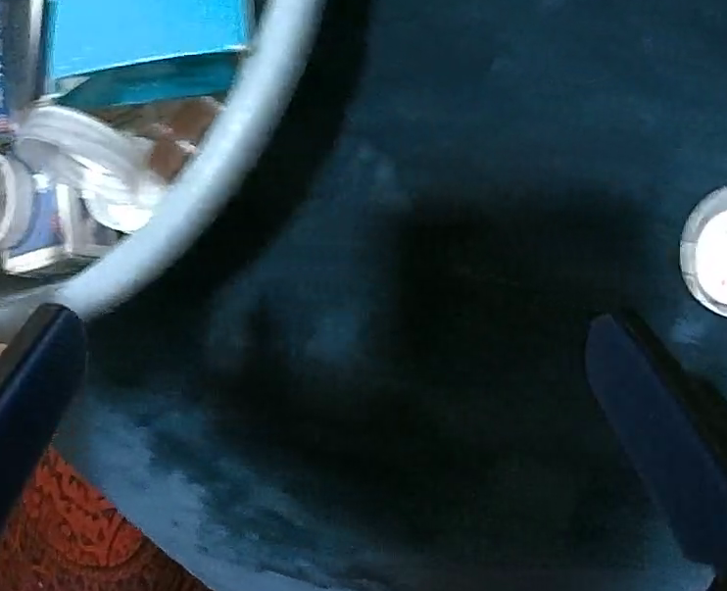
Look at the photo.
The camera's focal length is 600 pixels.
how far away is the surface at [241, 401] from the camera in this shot 21.4 cm.
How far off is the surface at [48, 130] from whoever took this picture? 13.8 cm.
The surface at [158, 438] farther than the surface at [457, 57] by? 3.4 cm.
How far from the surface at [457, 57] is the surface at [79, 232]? 13.8 cm.
